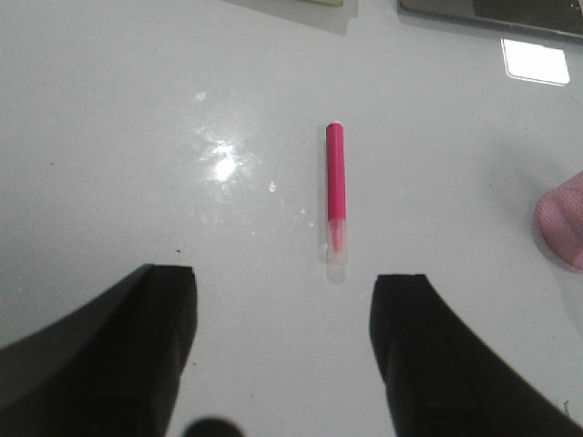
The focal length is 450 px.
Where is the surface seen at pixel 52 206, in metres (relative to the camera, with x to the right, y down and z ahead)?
(-0.184, 0.006, 0.346)

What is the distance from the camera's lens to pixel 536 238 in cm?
39.5

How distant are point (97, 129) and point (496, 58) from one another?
410 mm

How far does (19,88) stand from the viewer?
15.26 inches

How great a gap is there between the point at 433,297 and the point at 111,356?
0.225ft

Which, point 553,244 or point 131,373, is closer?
point 131,373

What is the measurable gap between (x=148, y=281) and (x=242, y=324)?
23.4 centimetres

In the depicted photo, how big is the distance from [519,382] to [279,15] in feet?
1.49

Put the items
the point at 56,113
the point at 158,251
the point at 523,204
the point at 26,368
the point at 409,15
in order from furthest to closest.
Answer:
the point at 409,15
the point at 523,204
the point at 56,113
the point at 158,251
the point at 26,368

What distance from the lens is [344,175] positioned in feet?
1.25

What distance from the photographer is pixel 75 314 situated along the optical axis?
0.288 ft

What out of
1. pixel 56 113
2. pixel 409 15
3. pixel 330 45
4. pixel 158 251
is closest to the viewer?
pixel 158 251

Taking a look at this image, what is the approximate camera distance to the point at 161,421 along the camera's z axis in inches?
3.32

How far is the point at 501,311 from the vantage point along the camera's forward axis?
36.1 centimetres

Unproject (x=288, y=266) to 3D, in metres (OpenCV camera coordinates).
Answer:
(-0.003, 0.054, 0.352)

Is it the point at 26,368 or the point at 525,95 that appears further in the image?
the point at 525,95

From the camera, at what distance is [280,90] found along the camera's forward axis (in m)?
0.43

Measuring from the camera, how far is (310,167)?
15.51 inches

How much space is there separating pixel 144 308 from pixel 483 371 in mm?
68

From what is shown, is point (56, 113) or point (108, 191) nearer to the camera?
point (108, 191)

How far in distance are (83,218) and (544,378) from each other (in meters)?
0.37

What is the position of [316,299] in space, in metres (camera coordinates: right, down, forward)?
(0.019, 0.078, 0.343)

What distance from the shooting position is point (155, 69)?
0.42 metres
